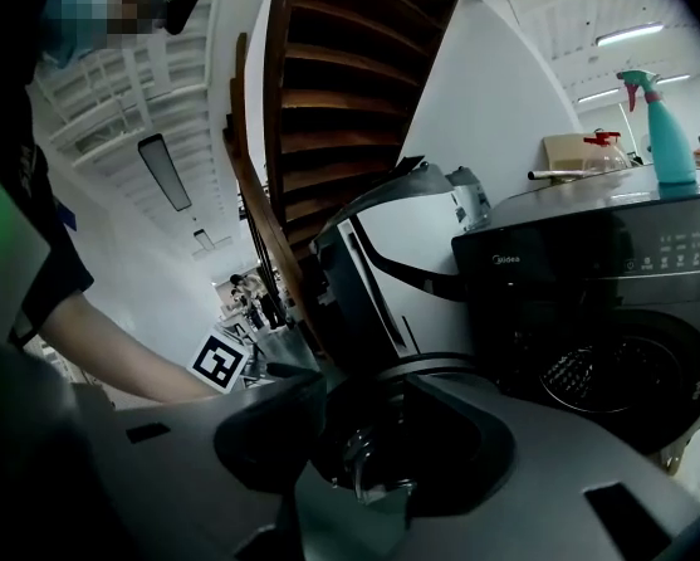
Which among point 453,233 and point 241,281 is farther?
point 241,281

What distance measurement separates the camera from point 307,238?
5.647 feet

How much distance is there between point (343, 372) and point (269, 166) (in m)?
1.71

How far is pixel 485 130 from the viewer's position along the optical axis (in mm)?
999

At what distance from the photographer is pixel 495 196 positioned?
46.76 inches

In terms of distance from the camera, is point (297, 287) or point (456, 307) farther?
point (297, 287)

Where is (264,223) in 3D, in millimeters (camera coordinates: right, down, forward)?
(-668, -446, 1388)

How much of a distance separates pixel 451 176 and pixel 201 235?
3723 mm

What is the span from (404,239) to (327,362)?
5.126 ft

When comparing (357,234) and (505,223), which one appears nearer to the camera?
(505,223)

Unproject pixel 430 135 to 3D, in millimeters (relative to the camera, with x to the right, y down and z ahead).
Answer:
(671, -1248, 1310)

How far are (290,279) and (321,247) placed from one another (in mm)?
743

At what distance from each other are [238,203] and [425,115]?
2.95m

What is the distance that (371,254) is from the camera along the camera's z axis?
0.69 metres

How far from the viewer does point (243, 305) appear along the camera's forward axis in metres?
3.57

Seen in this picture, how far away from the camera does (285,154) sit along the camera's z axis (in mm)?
1022

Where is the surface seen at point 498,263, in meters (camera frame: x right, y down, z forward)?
(0.251, -0.030, 0.269)

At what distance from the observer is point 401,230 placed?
589 mm

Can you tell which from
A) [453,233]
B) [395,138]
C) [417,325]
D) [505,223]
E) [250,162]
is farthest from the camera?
[395,138]

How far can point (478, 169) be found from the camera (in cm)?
118.7

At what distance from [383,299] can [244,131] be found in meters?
1.49

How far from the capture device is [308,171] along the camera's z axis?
1.31m

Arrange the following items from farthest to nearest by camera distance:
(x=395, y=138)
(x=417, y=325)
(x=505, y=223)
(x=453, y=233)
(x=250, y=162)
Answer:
1. (x=395, y=138)
2. (x=250, y=162)
3. (x=417, y=325)
4. (x=453, y=233)
5. (x=505, y=223)
